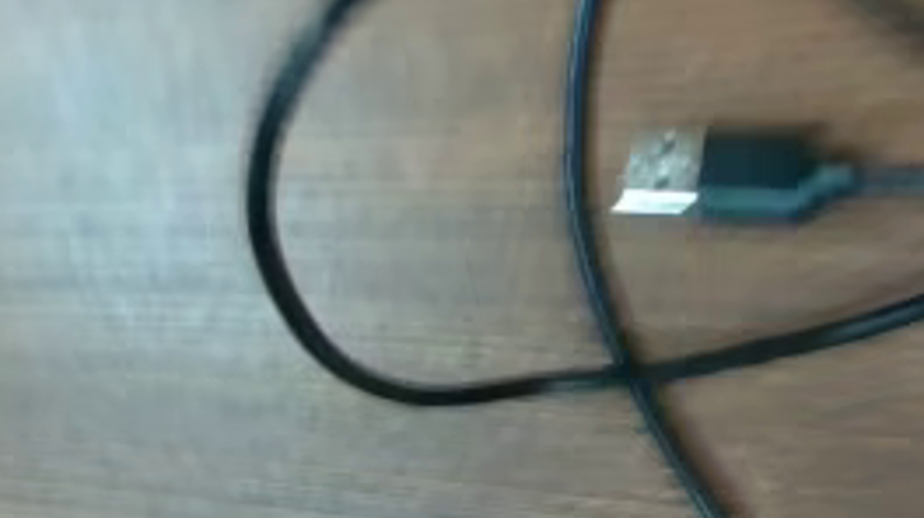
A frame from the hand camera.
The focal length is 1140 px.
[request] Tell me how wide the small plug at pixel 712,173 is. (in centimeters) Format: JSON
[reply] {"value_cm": 1.4}
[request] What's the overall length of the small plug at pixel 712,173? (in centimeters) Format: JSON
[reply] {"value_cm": 3.5}
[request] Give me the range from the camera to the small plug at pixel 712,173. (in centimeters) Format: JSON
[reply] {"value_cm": 17.5}
